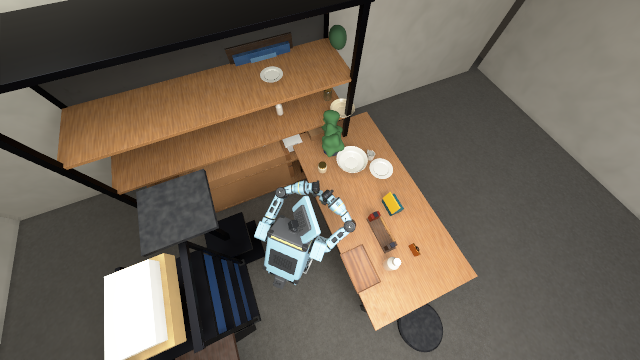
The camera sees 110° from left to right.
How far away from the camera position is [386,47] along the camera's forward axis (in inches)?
119.12

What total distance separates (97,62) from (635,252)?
5.603 m

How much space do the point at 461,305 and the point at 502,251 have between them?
35.79 inches

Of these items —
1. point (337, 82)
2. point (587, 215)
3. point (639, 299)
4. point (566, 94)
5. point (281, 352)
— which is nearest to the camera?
point (337, 82)

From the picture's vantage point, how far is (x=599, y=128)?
307.9 centimetres

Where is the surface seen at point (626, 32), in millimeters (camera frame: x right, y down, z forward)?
(3532, -1700, 2593)

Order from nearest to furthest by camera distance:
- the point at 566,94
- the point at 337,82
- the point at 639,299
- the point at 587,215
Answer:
the point at 337,82
the point at 639,299
the point at 587,215
the point at 566,94

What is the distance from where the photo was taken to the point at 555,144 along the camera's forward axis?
11.696 ft

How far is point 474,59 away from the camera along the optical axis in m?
4.069

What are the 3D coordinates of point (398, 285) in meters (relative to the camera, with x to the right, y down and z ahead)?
(0.695, 0.934, 1.993)

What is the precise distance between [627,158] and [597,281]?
1663 mm

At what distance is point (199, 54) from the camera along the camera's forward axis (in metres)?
1.879

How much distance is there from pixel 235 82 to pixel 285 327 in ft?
8.404

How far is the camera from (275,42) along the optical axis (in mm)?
2027

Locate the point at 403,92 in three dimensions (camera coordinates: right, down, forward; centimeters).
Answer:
(150.4, -157.6, 405.2)

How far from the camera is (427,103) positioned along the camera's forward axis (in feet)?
12.920

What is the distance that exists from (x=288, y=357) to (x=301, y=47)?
3.152 metres

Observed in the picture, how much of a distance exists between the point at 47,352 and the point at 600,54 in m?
7.299

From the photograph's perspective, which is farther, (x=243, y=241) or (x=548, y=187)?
(x=548, y=187)

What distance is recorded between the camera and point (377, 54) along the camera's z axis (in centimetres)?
306.6

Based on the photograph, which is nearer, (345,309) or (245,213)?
(345,309)

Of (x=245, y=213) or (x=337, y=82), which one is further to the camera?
(x=245, y=213)

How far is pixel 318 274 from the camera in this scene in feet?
8.967
